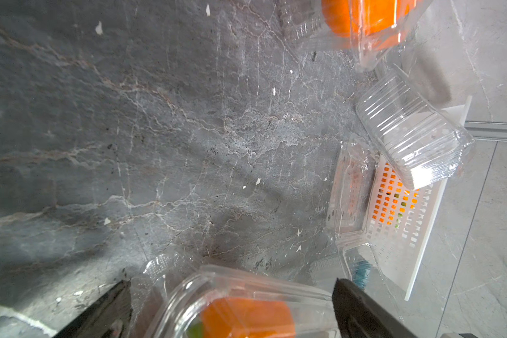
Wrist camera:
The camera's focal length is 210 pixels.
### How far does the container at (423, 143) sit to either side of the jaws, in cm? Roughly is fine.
That's 21 cm to the right.

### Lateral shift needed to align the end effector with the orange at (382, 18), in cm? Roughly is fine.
Looks like 9 cm to the right.

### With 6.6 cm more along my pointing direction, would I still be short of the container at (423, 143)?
Yes.

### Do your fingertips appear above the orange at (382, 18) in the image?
No.

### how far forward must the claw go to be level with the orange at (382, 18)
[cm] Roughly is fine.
9 cm or so.

